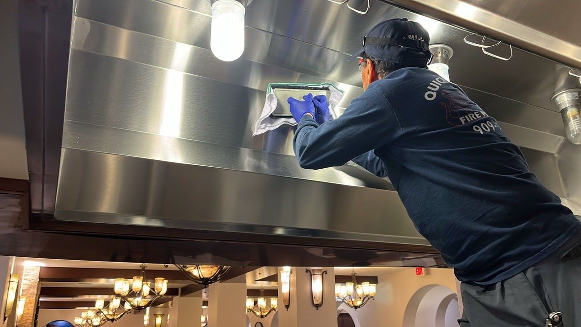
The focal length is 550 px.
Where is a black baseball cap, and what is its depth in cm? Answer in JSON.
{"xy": [397, 43], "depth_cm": 171.8}
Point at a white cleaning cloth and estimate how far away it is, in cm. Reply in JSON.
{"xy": [278, 121], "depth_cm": 206.6}
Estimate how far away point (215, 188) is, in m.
1.90
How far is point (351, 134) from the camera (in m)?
1.62
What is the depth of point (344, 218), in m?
2.20
